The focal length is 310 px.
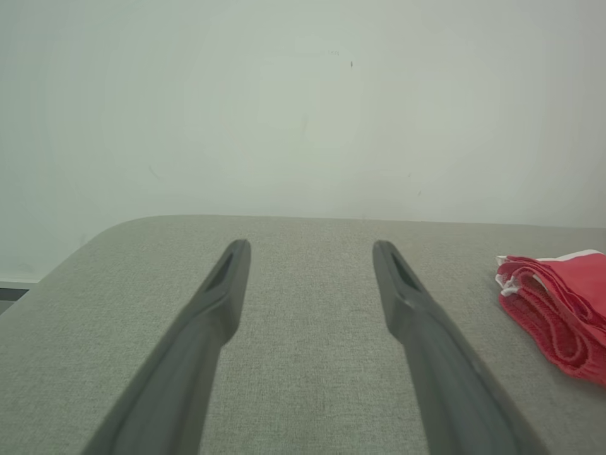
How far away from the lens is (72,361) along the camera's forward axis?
23.9cm

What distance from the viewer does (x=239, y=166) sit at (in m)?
0.65

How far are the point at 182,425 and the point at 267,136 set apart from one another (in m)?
0.62

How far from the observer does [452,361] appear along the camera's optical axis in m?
0.06

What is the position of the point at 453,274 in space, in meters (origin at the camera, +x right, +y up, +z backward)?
(0.176, -0.055, -0.354)

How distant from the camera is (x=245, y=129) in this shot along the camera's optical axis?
24.63 inches

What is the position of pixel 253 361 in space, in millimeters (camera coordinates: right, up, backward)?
(-40, -109, -242)

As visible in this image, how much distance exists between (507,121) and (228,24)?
1.908ft

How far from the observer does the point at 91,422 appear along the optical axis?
0.20 m

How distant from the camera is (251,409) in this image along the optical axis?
21.0 cm

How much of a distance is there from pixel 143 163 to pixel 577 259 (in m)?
0.73

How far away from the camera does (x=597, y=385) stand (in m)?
0.23

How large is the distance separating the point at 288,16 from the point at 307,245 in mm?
430

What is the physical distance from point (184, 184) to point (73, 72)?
290 millimetres

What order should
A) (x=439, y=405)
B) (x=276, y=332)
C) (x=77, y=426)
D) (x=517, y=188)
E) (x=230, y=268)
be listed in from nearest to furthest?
1. (x=439, y=405)
2. (x=230, y=268)
3. (x=77, y=426)
4. (x=276, y=332)
5. (x=517, y=188)

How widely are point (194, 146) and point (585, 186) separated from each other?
0.89m

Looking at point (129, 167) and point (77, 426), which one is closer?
point (77, 426)

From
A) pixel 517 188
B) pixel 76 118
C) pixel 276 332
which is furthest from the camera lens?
pixel 517 188

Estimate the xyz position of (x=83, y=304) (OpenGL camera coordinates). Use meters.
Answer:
(-0.226, -0.079, -0.303)

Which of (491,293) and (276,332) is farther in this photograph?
(491,293)

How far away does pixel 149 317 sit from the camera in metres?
0.28

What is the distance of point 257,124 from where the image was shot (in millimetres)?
622
